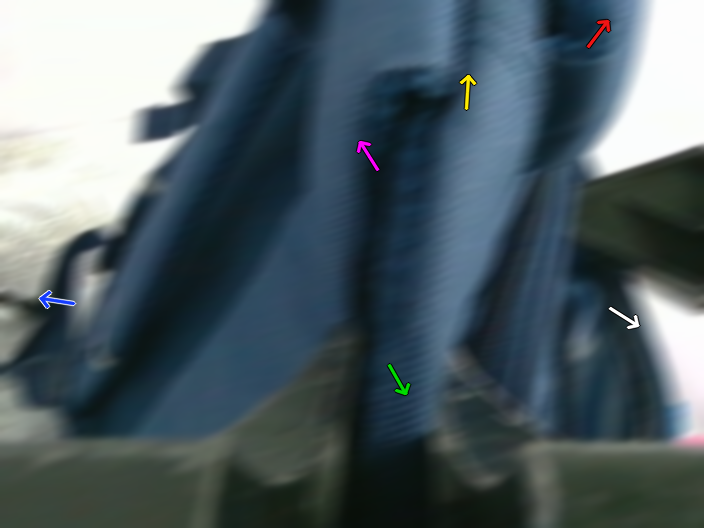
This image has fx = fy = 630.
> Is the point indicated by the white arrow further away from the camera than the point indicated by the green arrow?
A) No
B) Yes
B
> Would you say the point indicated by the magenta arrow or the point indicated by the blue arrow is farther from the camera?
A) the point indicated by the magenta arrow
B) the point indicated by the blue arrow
B
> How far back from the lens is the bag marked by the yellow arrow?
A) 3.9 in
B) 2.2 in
A
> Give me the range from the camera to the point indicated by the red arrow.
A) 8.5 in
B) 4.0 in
B
